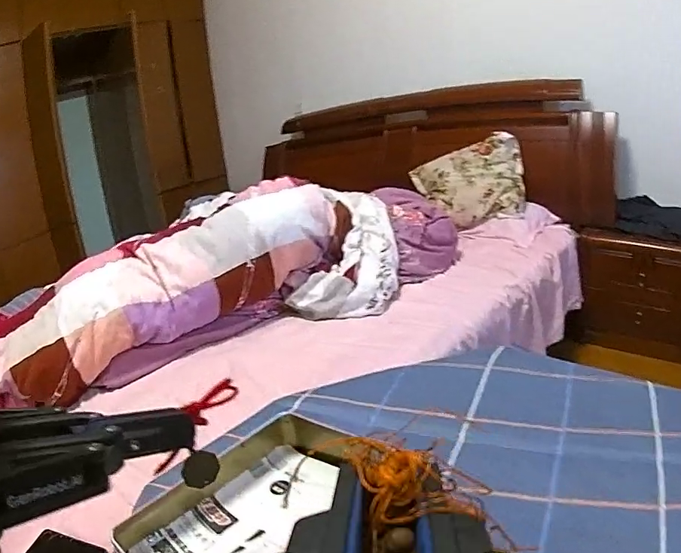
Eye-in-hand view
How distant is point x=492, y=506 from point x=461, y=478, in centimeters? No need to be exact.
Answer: 4 centimeters
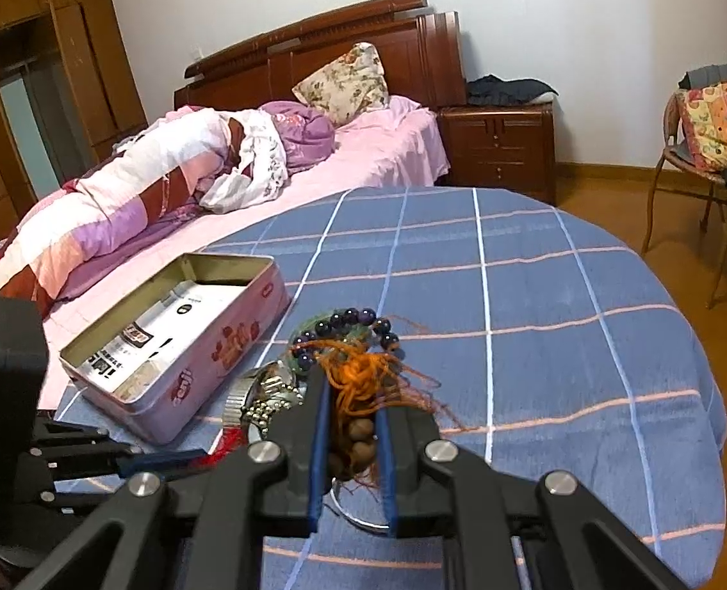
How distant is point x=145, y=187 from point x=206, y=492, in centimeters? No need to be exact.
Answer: 113 centimeters
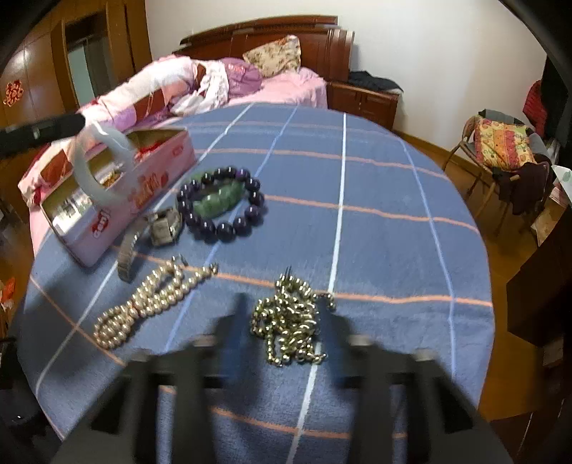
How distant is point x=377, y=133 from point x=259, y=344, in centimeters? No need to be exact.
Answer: 33 centimeters
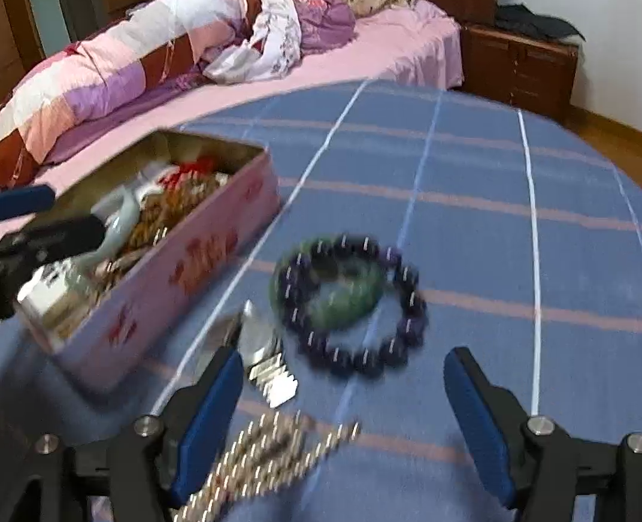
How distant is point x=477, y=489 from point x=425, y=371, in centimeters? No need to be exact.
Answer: 7 centimeters
